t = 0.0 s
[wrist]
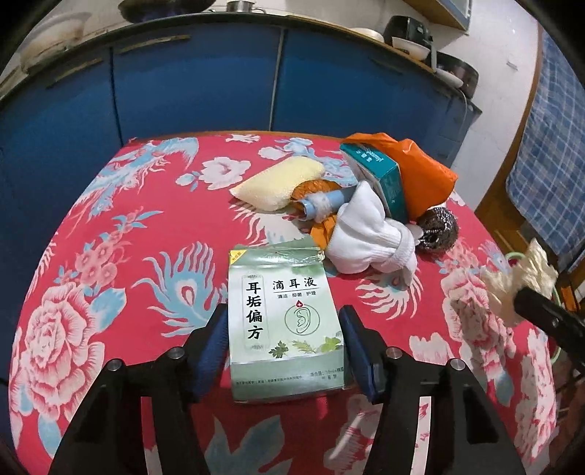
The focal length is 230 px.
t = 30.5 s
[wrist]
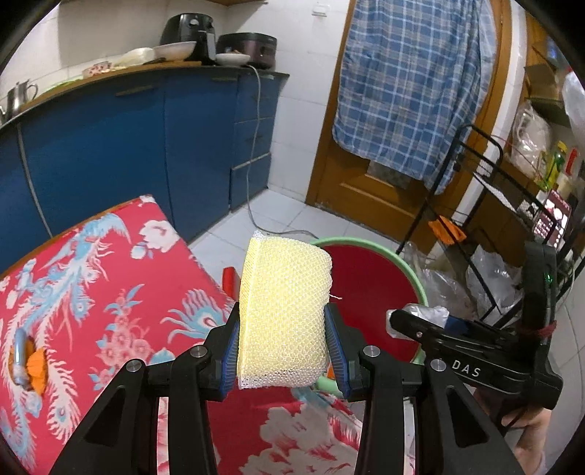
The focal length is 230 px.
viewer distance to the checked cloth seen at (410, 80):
73.5 cm
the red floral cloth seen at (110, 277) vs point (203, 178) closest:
the red floral cloth seen at (110, 277)
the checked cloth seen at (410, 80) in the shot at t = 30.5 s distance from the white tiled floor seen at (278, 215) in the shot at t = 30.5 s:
106.0 cm
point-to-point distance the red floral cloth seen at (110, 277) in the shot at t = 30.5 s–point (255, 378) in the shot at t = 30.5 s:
23.2 cm
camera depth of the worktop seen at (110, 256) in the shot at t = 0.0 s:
14.5 cm
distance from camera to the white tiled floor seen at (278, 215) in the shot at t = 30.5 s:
130.6 cm
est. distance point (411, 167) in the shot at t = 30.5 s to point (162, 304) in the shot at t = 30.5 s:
110.5 cm
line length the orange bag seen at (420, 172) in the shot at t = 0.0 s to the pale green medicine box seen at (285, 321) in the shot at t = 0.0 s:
12.5 cm
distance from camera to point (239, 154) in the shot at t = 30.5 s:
104.3 cm
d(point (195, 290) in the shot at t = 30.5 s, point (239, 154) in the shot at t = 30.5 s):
98.4 cm
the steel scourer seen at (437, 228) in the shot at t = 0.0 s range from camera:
16.3 cm
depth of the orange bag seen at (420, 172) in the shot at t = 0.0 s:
12.4 cm
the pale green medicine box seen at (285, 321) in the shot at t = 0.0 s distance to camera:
10.7 cm
